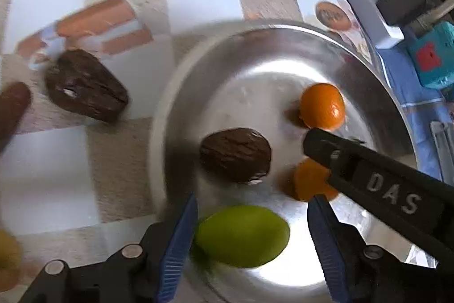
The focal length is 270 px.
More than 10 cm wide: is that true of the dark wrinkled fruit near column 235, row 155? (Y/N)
N.
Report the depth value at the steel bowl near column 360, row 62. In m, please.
Roughly 0.229 m from the viewpoint.
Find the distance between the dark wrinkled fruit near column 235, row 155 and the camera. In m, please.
I'd say 0.156 m.
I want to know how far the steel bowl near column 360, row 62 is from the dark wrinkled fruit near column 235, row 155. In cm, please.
It comes to 15.0 cm.
